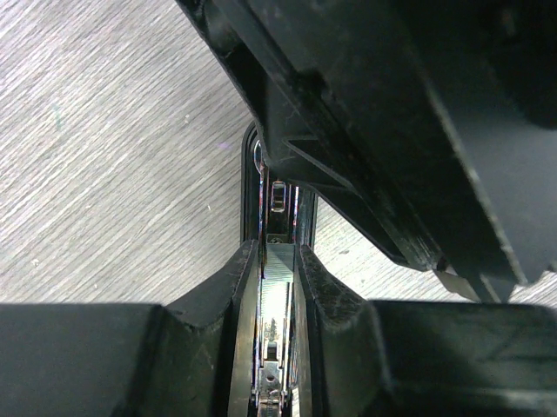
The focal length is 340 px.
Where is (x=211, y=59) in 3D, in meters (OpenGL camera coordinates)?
(-0.034, 0.077, -0.173)

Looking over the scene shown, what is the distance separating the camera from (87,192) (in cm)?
18.4

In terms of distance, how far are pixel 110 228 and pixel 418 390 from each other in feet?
0.620

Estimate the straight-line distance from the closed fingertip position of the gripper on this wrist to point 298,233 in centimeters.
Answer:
1.3

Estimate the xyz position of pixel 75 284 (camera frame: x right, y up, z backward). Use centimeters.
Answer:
(-11.6, -4.2, -19.2)

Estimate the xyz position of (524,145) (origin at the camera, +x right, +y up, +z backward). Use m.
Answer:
(0.027, 0.007, -0.036)

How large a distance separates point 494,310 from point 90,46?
0.203m

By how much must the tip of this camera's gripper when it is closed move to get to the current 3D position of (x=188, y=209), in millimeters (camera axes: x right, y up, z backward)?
(-47, 17, -36)

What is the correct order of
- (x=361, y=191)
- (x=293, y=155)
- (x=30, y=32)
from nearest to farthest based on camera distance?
(x=361, y=191) → (x=293, y=155) → (x=30, y=32)

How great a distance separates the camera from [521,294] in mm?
197

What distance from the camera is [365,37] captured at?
27mm

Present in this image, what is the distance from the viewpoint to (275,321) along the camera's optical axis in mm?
164

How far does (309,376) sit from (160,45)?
0.168 m

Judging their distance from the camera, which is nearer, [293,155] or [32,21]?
[293,155]

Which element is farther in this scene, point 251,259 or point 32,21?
point 32,21

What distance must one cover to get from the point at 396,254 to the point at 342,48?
5.9cm

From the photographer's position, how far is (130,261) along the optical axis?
191 millimetres

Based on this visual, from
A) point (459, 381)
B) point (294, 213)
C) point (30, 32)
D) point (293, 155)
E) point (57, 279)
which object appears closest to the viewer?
point (459, 381)

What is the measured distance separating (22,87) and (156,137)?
0.072 m

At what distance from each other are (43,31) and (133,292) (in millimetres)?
143

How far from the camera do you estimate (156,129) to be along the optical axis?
17.8 cm

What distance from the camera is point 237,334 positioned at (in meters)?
0.078

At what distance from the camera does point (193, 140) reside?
0.589 feet

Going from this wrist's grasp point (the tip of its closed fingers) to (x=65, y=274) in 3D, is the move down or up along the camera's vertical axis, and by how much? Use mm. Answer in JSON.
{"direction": "down", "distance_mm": 20}

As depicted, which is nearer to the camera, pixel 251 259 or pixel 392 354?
pixel 392 354

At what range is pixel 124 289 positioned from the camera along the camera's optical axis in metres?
0.193

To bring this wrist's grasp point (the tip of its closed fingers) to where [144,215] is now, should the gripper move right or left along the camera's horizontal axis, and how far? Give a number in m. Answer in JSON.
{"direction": "left", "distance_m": 0.071}
